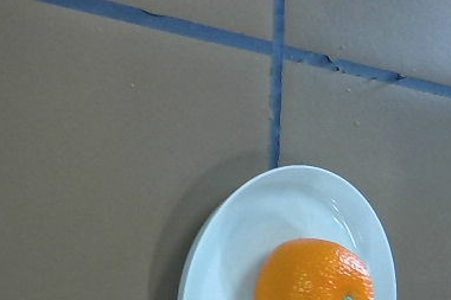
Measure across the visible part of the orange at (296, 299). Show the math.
Real span ≈ 7.3 cm
Opposite edges: (255, 299), (373, 299)
Span in pixels = 373 - 255 = 118 px
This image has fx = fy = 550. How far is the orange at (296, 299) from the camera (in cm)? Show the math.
Distance = focal length * real span / span in pixels = 550 * 7.3 / 118 = 34.0 cm
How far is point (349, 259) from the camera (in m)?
0.347
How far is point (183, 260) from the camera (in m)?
0.339
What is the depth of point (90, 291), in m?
0.308
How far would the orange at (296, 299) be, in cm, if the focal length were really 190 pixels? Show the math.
Distance = focal length * real span / span in pixels = 190 * 7.3 / 118 = 11.8 cm
